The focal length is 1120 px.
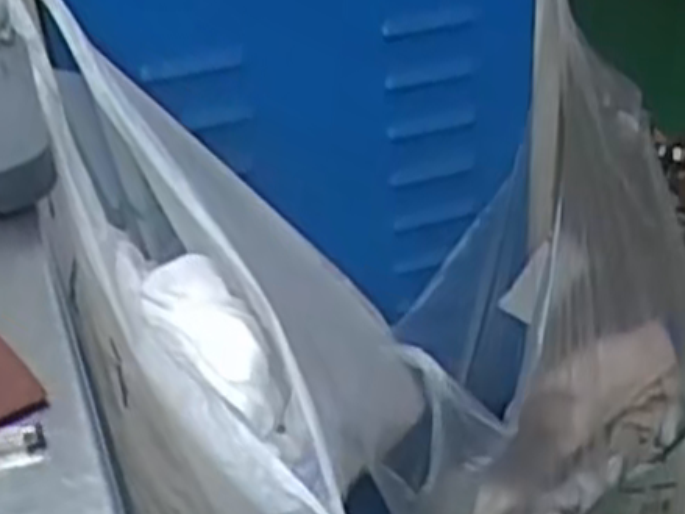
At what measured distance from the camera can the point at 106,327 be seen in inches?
27.58

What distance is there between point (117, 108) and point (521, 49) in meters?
0.316

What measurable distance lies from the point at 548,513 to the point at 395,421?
0.562 feet

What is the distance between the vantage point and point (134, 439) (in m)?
0.728

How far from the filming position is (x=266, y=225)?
84.1 cm

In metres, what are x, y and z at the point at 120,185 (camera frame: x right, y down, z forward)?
(-0.159, -0.051, 0.825)

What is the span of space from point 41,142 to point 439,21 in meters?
0.311

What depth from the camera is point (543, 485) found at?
1.001 metres

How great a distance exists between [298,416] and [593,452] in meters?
0.431

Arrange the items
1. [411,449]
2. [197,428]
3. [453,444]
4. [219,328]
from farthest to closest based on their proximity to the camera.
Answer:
[411,449] > [453,444] > [219,328] > [197,428]

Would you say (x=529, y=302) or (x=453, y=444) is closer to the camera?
(x=453, y=444)

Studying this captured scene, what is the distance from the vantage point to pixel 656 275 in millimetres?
1035

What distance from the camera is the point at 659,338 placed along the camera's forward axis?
103.6 centimetres

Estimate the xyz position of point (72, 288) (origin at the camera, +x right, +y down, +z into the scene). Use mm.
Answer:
(-170, 20, 720)

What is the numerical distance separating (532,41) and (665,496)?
2.327ft

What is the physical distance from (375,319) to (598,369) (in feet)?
0.815

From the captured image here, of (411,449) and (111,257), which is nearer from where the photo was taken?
(111,257)

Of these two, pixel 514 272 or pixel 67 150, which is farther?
pixel 514 272

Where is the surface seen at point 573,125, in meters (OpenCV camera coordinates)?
(0.188, -0.106, 0.914)

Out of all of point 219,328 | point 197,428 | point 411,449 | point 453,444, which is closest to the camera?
point 197,428

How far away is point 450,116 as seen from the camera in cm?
89.3

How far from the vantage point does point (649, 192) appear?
37.70 inches

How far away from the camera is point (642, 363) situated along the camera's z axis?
103.3cm
